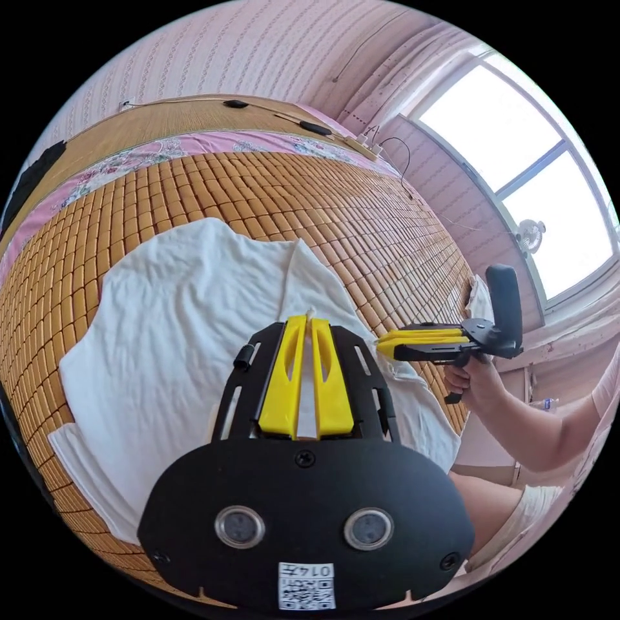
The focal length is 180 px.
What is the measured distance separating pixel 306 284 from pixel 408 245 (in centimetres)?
32.9

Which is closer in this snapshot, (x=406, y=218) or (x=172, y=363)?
(x=172, y=363)

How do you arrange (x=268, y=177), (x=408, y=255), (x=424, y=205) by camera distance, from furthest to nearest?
(x=424, y=205), (x=408, y=255), (x=268, y=177)

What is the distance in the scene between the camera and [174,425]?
110 millimetres

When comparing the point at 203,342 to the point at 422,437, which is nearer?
the point at 203,342

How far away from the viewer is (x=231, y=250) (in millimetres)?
191

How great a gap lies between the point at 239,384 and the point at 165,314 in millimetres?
131

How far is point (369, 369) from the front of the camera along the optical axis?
82mm

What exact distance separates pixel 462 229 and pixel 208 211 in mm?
1671

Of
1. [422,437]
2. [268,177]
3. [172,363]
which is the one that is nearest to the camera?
[172,363]

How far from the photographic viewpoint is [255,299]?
0.185 meters

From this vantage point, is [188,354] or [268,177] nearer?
[188,354]

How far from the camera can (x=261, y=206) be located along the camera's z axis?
0.774 ft

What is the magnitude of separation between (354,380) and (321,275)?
0.178m

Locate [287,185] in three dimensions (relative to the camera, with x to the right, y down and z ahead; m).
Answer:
(-0.051, -0.244, 0.285)

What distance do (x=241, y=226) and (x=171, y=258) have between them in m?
0.097

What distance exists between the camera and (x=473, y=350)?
0.149 meters

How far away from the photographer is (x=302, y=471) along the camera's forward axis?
42 mm

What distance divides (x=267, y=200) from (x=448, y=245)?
2.457 feet

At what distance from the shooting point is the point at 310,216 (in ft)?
0.894

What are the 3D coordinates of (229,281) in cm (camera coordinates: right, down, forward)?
(-9.0, -3.7, 17.8)

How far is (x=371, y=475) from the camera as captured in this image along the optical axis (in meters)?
0.040

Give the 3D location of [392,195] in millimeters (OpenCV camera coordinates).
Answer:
(278, -425, 522)
